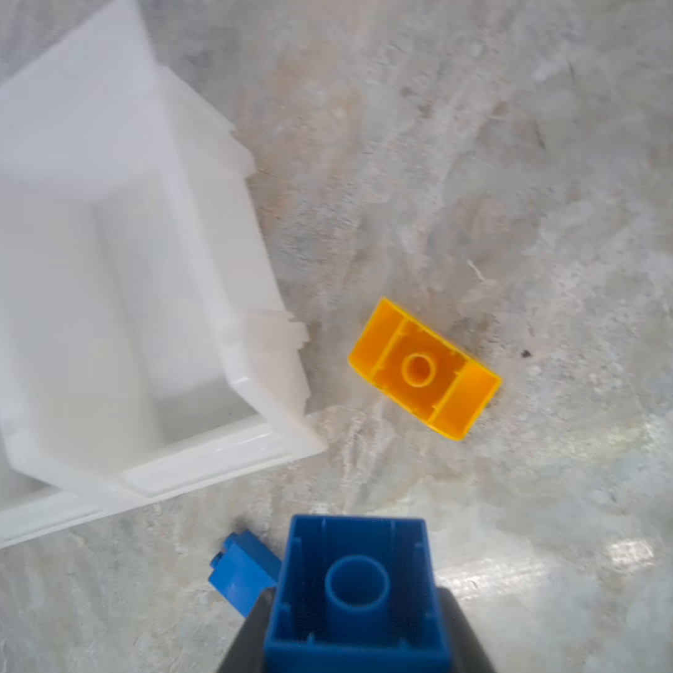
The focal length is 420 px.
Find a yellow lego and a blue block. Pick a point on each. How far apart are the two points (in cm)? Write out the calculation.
Yellow lego: at (405, 359), depth ~ 17.7 cm
Blue block: at (247, 566), depth ~ 23.7 cm
Offset in the image plane ~ 13.5 cm
Depth offset = 23.7 - 17.7 = 6.0 cm
Total distance = sqrt(offset in the image plane**2 + depth offset**2) = sqrt(13.5**2 + 6.0**2) = 14.8 cm
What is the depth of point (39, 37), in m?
0.26
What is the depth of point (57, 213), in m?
0.23
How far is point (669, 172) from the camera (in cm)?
17.8
